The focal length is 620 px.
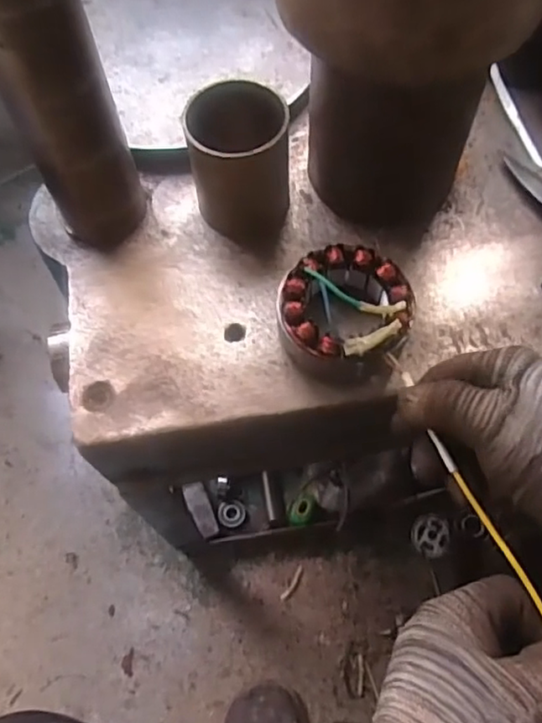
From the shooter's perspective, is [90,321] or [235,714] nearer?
[90,321]

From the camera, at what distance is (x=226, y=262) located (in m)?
0.459

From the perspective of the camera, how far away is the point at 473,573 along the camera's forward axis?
75.0 cm

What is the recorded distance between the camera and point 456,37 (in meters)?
0.296

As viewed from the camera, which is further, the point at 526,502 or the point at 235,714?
the point at 235,714

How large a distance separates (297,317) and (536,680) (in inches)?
9.15

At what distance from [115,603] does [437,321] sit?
0.571m

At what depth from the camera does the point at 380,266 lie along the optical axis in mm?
409

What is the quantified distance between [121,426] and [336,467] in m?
0.437

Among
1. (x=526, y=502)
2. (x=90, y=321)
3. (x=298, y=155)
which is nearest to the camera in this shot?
(x=526, y=502)

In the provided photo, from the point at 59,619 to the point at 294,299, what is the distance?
589mm

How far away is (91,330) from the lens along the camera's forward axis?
43.5cm

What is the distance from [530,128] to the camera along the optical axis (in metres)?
0.498

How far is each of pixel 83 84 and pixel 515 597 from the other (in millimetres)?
374

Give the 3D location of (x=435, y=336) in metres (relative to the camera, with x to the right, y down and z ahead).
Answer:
(0.113, -0.017, 0.426)

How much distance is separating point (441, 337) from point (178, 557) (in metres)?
0.516

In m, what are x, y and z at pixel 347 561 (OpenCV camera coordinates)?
(0.097, 0.254, 0.788)

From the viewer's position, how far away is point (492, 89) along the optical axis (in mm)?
508

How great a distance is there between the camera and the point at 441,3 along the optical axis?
0.277m

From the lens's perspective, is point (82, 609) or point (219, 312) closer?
point (219, 312)

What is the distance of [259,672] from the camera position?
2.427 feet

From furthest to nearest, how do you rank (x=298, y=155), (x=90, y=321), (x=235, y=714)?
(x=235, y=714), (x=298, y=155), (x=90, y=321)

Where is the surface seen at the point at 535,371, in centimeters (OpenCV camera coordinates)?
(13.6, 0.5, 32.1)
